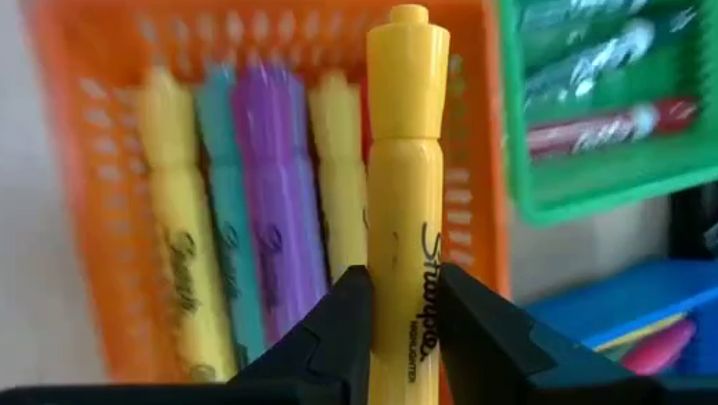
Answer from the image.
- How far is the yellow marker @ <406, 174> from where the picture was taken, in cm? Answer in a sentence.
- It's roughly 9.1 cm from the lens.
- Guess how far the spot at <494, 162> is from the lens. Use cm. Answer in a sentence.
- It's 13.2 cm away.
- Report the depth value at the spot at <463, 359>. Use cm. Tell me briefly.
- Around 8.4 cm.
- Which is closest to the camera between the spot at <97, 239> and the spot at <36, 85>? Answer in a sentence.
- I'd say the spot at <97, 239>.
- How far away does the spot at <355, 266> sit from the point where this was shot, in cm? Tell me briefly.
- Close to 10.4 cm.
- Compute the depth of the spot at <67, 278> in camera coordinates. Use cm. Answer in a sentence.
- I'd estimate 14.9 cm.
